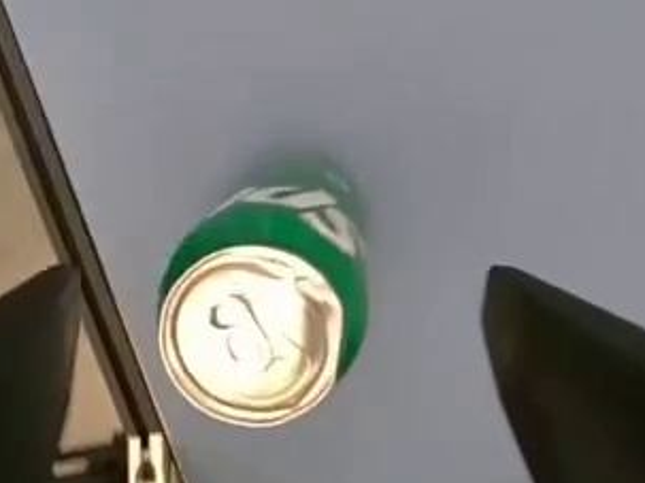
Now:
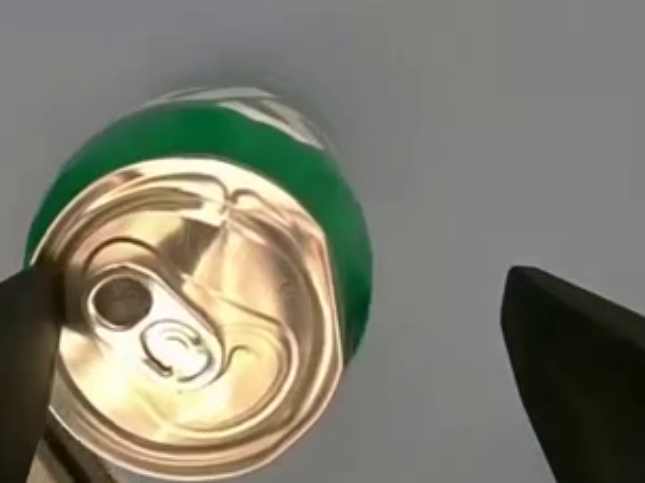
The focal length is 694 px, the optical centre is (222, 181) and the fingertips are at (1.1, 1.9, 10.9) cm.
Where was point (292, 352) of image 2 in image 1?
[306, 368]
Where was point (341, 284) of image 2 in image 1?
[345, 337]
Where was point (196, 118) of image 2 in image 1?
[284, 223]
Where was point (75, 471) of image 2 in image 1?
[132, 405]
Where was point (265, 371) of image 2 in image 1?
[288, 374]
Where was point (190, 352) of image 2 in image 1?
[252, 352]
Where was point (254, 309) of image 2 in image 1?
[292, 340]
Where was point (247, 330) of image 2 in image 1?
[286, 350]
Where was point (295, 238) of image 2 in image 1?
[326, 309]
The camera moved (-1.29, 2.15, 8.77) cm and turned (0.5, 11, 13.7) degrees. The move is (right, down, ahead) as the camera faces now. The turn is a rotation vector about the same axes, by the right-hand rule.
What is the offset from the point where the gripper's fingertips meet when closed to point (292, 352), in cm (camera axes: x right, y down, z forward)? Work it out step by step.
In image 1: (306, 368)
Lens distortion: small
Corrected for the turn = (306, 368) rotated by (-0.5, -11, -13.7) degrees = (216, 363)
Parallax in x = 216 - 292 = -76 px
Pixels from centre = 216 - 222 = -6 px
Depth = (focal length * move right - pixels from centre * move ahead) / parallax = (694 * (-1.29) - (-6) * 8.77) / (-76) = (-895.26 - (-52.62)) / (-76) = -842.64 / (-76) = 11.1 cm
Right of the camera = (x - centre x) * depth / focal length = (292 - 222) * 11.1 / 694 = 1.1 cm
Down from the camera = (y - centre y) * depth / focal length = (352 - 181) * 11.1 / 694 = 2.7 cm
Offset = (right, down, depth) - fingertips = (1.1, 2.7, 11.1) - (1.1, 1.9, 10.9) = (0.0, 0.8, 0.2) cm
Is that point where the fingertips would close? yes
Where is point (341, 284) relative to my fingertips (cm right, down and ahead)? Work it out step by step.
In image 1: (345, 337)
Lens distortion: small
Corrected for the turn = (345, 337) rotated by (-0.5, -11, -13.7) degrees = (245, 323)
Parallax in x = 245 - 341 = -96 px
Pixels from centre = 245 - 222 = 23 px
Depth = (focal length * move right - pixels from centre * move ahead) / parallax = (694 * (-1.29) - 23 * 8.77) / (-96) = (-895.26 - 201.71) / (-96) = -1096.97 / (-96) = 11.4 cm
Right of the camera = (x - centre x) * depth / focal length = (341 - 222) * 11.4 / 694 = 2.0 cm
Down from the camera = (y - centre y) * depth / focal length = (284 - 181) * 11.4 / 694 = 1.7 cm
Offset = (right, down, depth) - fingertips = (2.0, 1.7, 11.4) - (1.1, 1.9, 10.9) = (0.9, -0.2, 0.5) cm
Is that point where the fingertips would close? maybe
